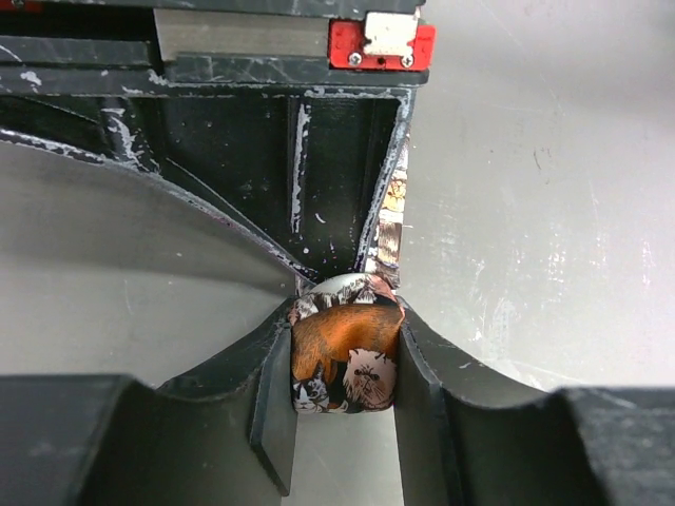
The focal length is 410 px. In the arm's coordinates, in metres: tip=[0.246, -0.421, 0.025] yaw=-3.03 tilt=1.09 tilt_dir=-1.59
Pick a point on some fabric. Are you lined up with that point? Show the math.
Fabric: pixel (345, 322)
Where the gripper would land if it went straight down: (345, 306)
Offset right in the image ≈ -0.008 m
Offset up in the image ≈ -0.007 m
Image right, in the arm's axes = (cos(yaw), sin(yaw)) = (cos(-3.03), sin(-3.03)) = (-0.994, -0.111)
Image up, in the arm's axes = (-sin(yaw), cos(yaw)) = (0.111, -0.994)
Move = offset right * image right + offset up * image up = -0.008 * (-0.994, -0.111) + (-0.007) * (0.111, -0.994) = (0.007, 0.008) m
Target = tip + move = (0.246, -0.421) + (0.007, 0.008) = (0.253, -0.413) m
Distance to move = sqrt(0.007^2 + 0.008^2) = 0.011 m
Lined up (within 0.02 m)? 0.011 < 0.02, so yes
